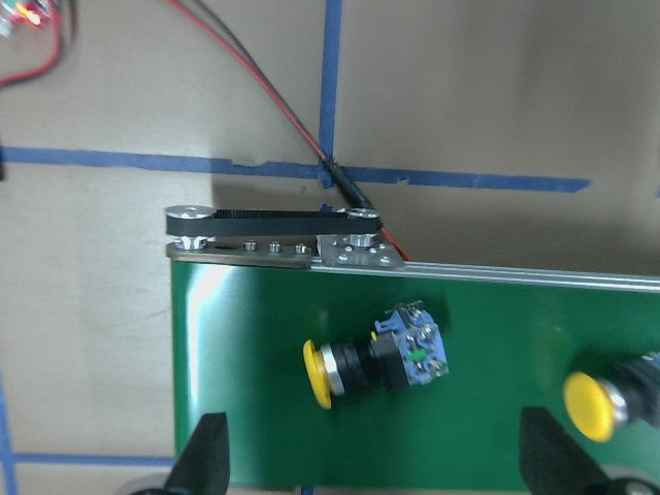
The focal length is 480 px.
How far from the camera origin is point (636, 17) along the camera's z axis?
307 mm

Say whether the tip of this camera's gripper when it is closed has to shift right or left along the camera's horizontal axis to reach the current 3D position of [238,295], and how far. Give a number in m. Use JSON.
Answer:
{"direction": "left", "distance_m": 0.066}

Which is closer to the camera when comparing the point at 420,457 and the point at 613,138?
the point at 420,457

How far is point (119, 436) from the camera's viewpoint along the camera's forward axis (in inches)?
14.93

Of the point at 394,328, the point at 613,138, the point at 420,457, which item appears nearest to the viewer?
the point at 394,328

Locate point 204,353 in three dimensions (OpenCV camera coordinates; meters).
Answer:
(-0.075, 0.061, 0.280)

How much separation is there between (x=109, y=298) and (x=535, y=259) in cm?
31.3

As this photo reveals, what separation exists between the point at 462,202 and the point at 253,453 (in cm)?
21.8

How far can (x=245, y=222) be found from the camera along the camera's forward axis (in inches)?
10.64

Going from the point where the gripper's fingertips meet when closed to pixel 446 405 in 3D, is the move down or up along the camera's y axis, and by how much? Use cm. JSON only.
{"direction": "down", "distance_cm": 4.0}

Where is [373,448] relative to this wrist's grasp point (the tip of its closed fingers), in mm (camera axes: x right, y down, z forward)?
(13, 68, 142)

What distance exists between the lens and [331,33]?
30.2 centimetres

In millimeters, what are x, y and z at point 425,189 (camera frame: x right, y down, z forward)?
(65, -42, 334)

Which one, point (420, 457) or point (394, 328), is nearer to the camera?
point (394, 328)

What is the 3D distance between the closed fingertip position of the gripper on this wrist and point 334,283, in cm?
11.8

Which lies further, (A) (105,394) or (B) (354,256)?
(A) (105,394)

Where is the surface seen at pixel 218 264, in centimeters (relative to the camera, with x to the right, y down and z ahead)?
(-6.4, 0.8, 26.5)

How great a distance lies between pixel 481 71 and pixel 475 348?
17.8 centimetres

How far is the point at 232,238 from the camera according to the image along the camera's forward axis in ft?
0.911

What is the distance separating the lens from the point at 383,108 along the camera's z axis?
0.317m

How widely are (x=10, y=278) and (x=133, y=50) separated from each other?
7.23 inches

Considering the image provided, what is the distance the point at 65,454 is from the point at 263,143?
0.968 ft

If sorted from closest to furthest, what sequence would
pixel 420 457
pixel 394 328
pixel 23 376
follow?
pixel 394 328 → pixel 420 457 → pixel 23 376

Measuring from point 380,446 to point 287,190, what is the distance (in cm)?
17.8

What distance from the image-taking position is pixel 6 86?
11.89 inches

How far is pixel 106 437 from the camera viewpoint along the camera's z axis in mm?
379

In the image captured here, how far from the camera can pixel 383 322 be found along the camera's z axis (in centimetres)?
27.2
